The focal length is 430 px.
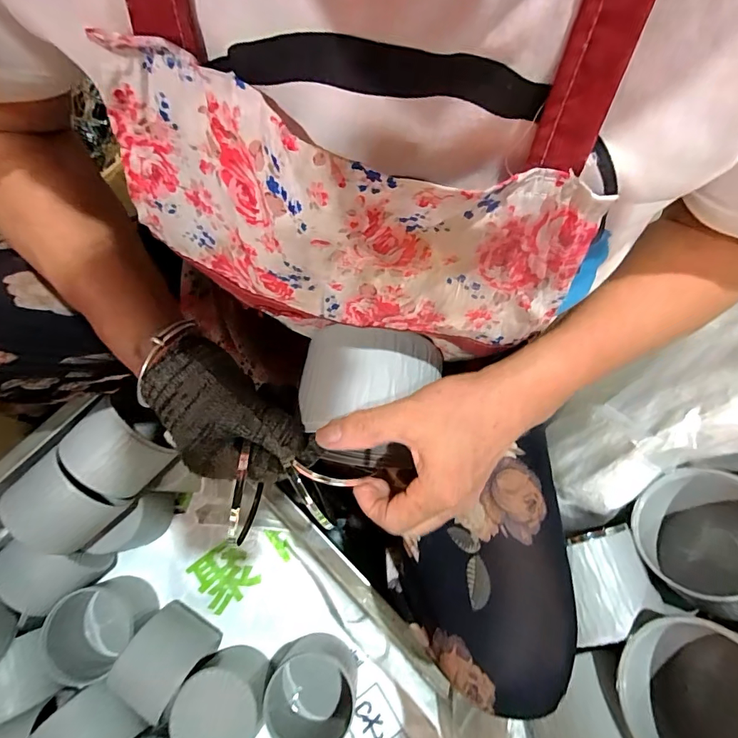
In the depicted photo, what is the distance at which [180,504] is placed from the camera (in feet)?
2.127

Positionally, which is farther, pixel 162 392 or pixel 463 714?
pixel 463 714

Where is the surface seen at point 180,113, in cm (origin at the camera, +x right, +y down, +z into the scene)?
(-7.5, -10.2, 17.7)

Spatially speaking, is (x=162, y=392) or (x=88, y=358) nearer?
(x=162, y=392)

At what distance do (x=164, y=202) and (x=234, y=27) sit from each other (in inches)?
3.88

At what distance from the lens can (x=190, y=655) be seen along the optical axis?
533 millimetres

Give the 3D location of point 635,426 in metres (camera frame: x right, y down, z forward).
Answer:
(0.236, 0.050, 0.373)

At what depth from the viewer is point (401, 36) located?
136mm

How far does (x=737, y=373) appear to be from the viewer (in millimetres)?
327

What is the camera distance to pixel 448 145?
0.546 feet

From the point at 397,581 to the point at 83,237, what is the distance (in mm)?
352

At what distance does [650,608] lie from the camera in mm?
345

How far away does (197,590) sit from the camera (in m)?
0.628

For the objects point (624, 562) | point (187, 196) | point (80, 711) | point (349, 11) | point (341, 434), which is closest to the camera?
point (349, 11)

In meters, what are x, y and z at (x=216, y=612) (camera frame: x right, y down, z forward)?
(-0.215, 0.345, 0.620)

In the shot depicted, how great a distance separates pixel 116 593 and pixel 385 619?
1.413 feet

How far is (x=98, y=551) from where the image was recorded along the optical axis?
0.569 metres

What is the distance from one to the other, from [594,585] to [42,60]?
19.63 inches

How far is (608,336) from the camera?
26.0 cm

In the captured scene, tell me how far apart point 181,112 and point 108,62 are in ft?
0.087

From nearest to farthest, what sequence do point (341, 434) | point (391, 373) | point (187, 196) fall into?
point (187, 196), point (341, 434), point (391, 373)

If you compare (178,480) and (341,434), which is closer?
(341,434)

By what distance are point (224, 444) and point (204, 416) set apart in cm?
2.4
